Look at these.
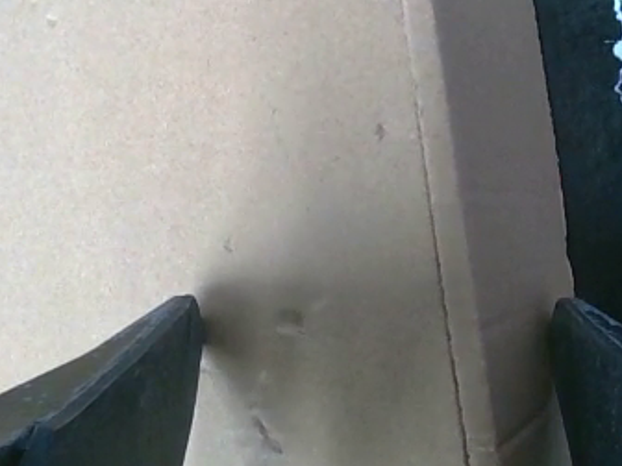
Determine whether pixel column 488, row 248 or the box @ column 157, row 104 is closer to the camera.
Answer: Pixel column 488, row 248.
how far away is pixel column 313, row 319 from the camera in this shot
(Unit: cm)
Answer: About 13.6 centimetres.
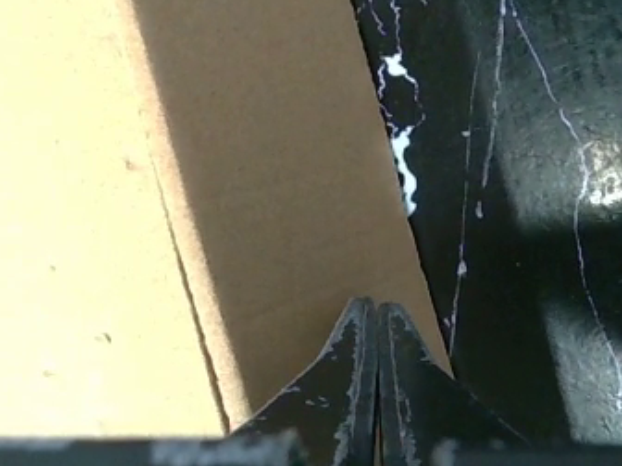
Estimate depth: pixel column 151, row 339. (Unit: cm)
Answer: About 14.8 centimetres.
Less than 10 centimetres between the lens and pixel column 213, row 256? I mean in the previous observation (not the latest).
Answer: No.
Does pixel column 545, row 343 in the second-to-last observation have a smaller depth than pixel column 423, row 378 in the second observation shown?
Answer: No.
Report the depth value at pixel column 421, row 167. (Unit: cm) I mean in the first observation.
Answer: About 12.2 centimetres.
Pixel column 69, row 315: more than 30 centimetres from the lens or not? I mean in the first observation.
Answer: No.
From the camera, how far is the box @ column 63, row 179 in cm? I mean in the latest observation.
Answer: About 15.5 centimetres.
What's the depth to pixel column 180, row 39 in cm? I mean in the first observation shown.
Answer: About 15.0 centimetres.
